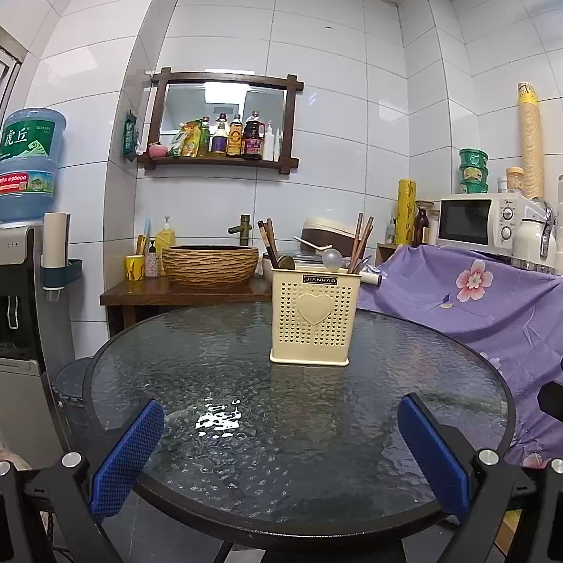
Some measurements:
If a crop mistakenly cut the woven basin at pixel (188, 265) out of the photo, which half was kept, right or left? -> right
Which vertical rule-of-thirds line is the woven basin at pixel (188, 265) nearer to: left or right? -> left
